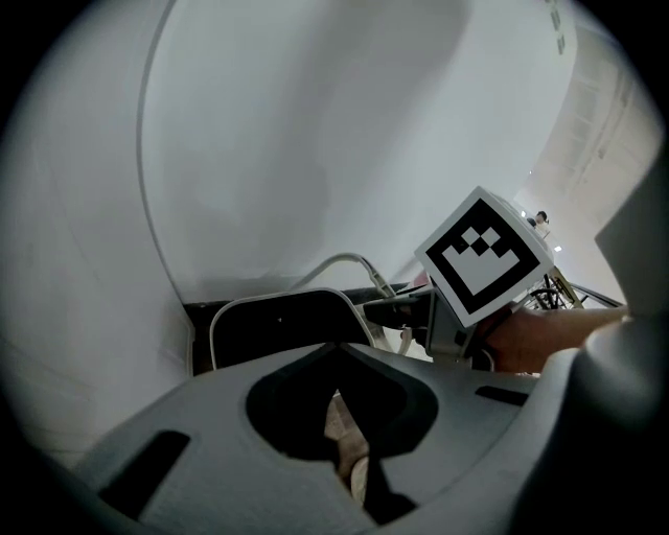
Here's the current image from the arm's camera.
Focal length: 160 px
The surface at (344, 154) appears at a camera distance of 18.6 centimeters.
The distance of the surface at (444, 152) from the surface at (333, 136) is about 22.9 centimeters.
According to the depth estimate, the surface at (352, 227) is 29.5 centimeters from the camera.
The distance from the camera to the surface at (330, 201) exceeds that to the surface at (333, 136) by 7.1 centimeters.
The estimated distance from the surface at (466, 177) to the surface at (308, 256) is 43.3 centimeters.
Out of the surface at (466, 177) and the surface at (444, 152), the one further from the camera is the surface at (466, 177).
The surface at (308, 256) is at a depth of 30.7 centimeters.
